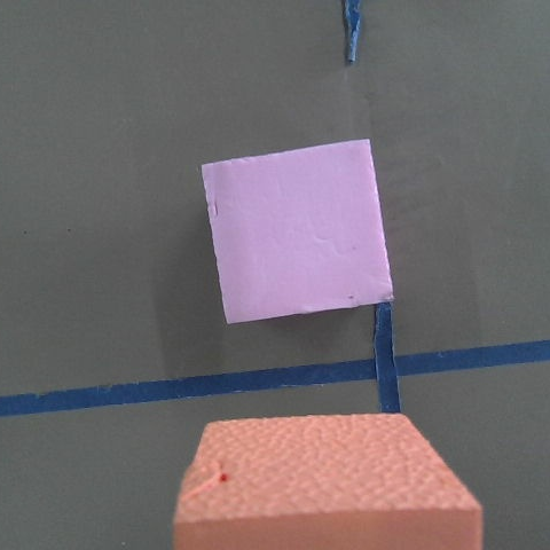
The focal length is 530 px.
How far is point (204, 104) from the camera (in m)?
0.254
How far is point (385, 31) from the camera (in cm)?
25.3
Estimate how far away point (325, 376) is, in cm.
25.5
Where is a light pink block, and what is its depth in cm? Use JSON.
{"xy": [300, 229], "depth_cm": 19.5}
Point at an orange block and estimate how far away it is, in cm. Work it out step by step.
Pixel: (328, 487)
Endpoints: (182, 481), (461, 481)
Span in pixels = 461 - 182 = 279 px
Physical span: about 4.8 cm
Distance from the camera = focal length * physical span / span in pixels = 530 * 4.8 / 279 = 9.1 cm
